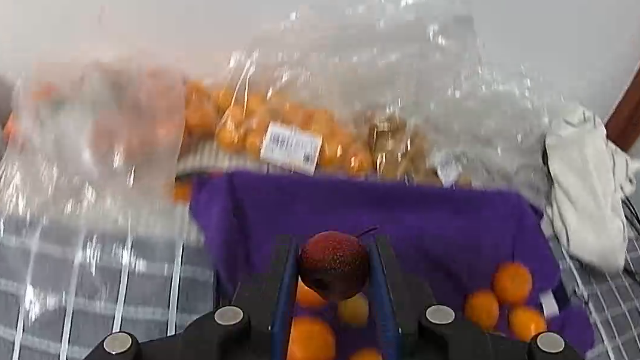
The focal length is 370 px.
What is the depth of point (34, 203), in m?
0.23
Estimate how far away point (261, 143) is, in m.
0.37
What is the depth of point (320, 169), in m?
0.38
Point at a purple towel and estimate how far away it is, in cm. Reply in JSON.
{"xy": [452, 237], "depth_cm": 35.7}
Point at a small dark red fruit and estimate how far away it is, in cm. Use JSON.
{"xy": [332, 259], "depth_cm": 10.5}
